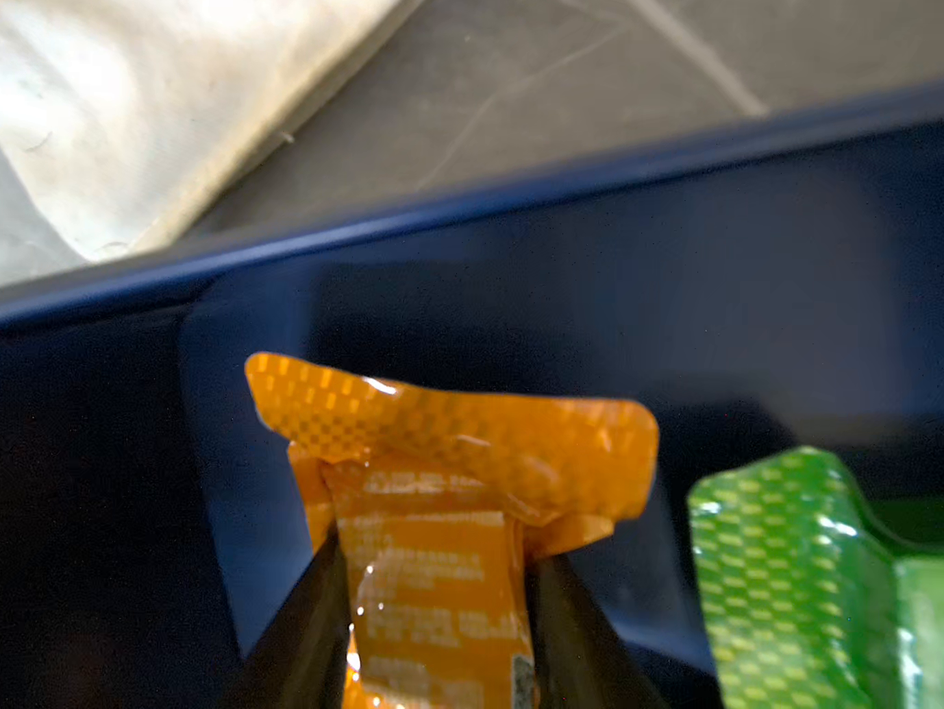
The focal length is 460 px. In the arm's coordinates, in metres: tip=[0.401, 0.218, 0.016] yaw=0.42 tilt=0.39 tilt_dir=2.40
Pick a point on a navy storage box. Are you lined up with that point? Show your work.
Navy storage box: at (814, 275)
Spot straight below the gripper: (430, 563)
Error right in the image ≈ 0.070 m
Error up in the image ≈ 0.056 m
Image right, in the arm's axes = (cos(yaw), sin(yaw)) = (cos(0.42), sin(0.42)) = (0.913, 0.408)
Image up, in the arm's axes = (-sin(yaw), cos(yaw)) = (-0.408, 0.913)
Move = error right · image right + error up · image up = 0.070 · (0.913, 0.408) + 0.056 · (-0.408, 0.913) = (0.041, 0.080) m
Target = tip + move = (0.401, 0.218) + (0.041, 0.080) = (0.442, 0.298) m
Distance to move = √(0.041² + 0.080²) = 0.090 m
Lined up (within 0.02 m)? 0.090 ≥ 0.02, so no
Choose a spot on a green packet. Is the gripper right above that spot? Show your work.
Green packet: at (846, 616)
Spot straight below the gripper: (430, 563)
Error right in the image ≈ 0.071 m
Error up in the image ≈ 0.004 m
Image right, in the arm's axes = (cos(yaw), sin(yaw)) = (cos(0.42), sin(0.42)) = (0.913, 0.408)
Image up, in the arm's axes = (-sin(yaw), cos(yaw)) = (-0.408, 0.913)
Move = error right · image right + error up · image up = 0.071 · (0.913, 0.408) + 0.004 · (-0.408, 0.913) = (0.063, 0.033) m
Target = tip + move = (0.401, 0.218) + (0.063, 0.033) = (0.464, 0.251) m
Distance to move = √(0.063² + 0.033²) = 0.071 m
Lined up (within 0.02 m)? 0.071 ≥ 0.02, so no
